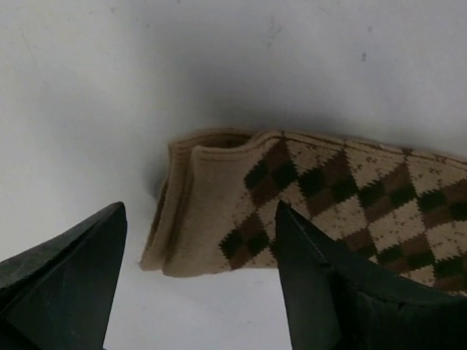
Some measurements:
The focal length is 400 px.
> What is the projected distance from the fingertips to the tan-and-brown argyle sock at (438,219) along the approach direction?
1.4cm
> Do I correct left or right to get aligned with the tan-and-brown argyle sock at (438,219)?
Right
